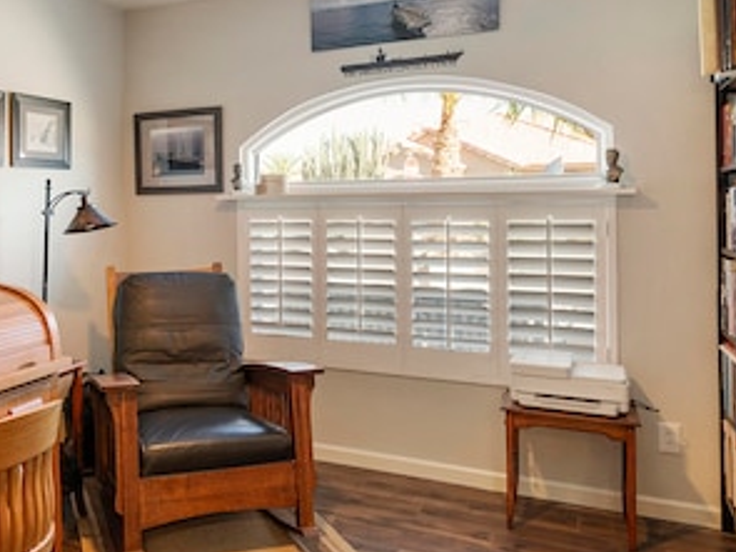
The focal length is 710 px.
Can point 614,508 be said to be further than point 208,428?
Yes

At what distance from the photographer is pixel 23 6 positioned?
127 inches

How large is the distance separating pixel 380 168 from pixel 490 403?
1.29 metres

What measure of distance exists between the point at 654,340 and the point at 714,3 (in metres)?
1.36

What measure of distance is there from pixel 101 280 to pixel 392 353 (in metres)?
1.70

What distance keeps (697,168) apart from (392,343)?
1.48 metres

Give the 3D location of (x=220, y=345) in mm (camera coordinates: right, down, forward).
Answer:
(-706, 330, 3256)

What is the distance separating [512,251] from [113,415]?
1959 mm

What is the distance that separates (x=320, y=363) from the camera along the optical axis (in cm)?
377

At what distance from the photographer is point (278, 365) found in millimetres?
2989

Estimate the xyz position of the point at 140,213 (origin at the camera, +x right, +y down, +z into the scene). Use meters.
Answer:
(-1.37, -0.38, 4.06)

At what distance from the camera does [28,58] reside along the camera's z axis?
3.28 metres

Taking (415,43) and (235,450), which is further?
(415,43)

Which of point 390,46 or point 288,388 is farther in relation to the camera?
point 390,46

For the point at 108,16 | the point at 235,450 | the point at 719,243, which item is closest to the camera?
the point at 235,450

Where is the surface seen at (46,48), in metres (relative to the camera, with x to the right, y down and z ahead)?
(-1.67, -1.18, 3.40)

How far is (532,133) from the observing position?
3.61 m

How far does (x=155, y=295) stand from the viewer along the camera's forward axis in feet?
10.6

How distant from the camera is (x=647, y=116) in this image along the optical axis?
338cm

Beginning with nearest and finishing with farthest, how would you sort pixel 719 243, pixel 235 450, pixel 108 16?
pixel 235 450 → pixel 719 243 → pixel 108 16

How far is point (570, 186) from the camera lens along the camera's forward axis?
11.3 feet

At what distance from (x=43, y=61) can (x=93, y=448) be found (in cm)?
198

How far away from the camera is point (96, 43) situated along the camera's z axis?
3795mm
